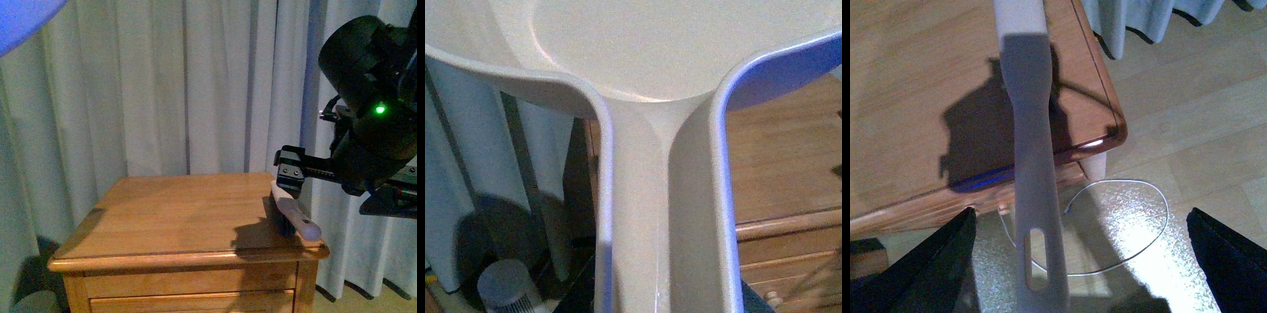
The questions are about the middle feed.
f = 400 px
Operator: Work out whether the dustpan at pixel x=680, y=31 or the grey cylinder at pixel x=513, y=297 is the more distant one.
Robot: grey cylinder
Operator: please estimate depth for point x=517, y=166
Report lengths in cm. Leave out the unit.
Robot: 83.3
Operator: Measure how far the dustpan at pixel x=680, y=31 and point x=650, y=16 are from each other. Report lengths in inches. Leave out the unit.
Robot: 0.6
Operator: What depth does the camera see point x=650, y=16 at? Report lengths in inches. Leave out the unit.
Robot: 7.2
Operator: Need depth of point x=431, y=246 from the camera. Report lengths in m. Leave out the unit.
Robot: 0.865
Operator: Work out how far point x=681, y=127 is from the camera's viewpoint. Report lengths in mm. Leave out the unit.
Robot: 110
